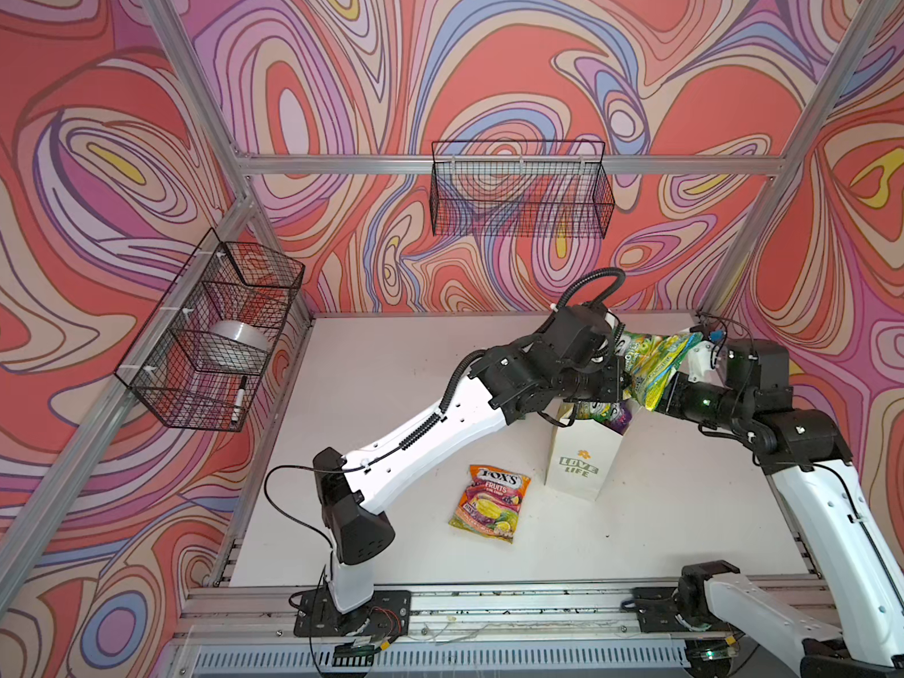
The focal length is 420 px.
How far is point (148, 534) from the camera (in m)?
0.682
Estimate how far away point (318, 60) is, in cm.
79.6
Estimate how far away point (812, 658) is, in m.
0.437
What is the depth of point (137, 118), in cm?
67.8
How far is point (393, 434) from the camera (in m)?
0.460
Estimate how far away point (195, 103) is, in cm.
79.8
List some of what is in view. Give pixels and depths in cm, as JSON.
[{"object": "orange fruits candy bag", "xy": [490, 499], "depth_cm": 84.7}, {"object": "silver tape roll", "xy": [243, 331], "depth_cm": 75.1}, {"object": "aluminium front rail", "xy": [205, 615], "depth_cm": 75.6}]
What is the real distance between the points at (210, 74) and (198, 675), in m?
1.072
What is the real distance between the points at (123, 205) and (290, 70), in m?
0.397
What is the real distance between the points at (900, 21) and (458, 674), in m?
1.305
